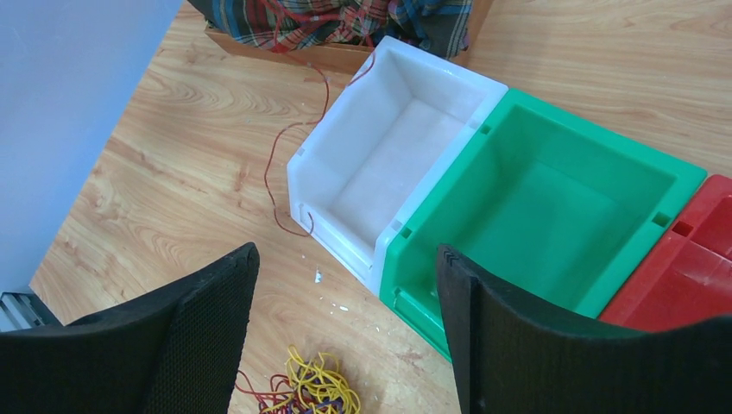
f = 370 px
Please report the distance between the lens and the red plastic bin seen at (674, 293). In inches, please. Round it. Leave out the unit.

10

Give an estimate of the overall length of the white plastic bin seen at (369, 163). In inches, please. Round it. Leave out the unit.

7

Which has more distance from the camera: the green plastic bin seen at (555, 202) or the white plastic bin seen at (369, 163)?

white plastic bin

